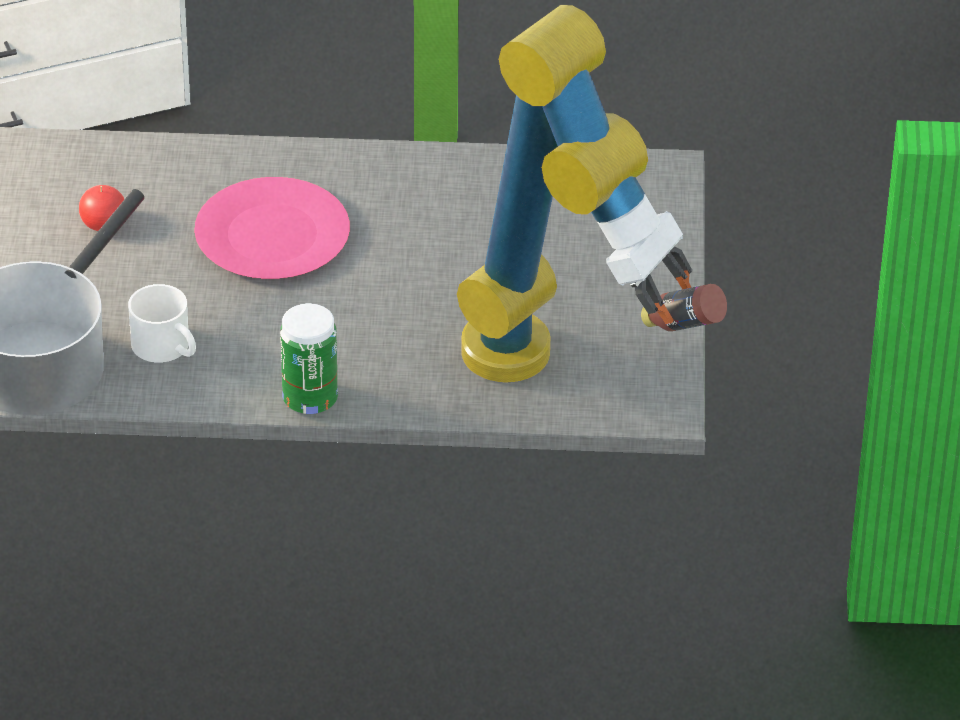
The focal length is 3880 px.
| the jar @ x=309, y=359 to the plate @ x=272, y=227 dist | 0.4m |
| direct distance the surface at x=134, y=335–the bottle @ x=690, y=308 | 0.8m |
| viewer distance to the surface at x=209, y=659 | 6.1m |
| the surface at x=766, y=416 farther than the mug @ x=160, y=324 by | 1.0m |
| depth to the plate @ x=272, y=227 | 5.8m |
